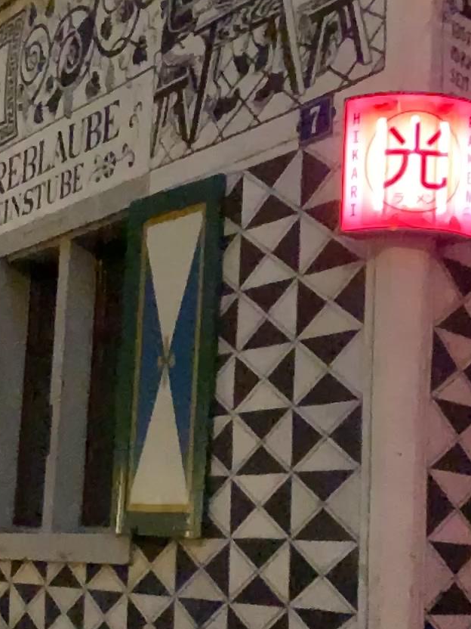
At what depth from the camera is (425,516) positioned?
4.40m

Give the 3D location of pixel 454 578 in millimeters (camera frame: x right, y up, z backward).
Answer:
(829, -998, -4468)

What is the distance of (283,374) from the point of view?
4.81 meters

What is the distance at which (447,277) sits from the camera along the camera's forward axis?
4600 millimetres

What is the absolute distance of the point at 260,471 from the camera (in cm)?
478

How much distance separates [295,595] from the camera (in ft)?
15.0

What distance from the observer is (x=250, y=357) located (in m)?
4.95

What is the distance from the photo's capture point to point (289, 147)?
5005 millimetres

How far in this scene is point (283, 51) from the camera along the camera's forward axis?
509 centimetres

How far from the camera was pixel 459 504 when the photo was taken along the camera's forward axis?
4.51 meters
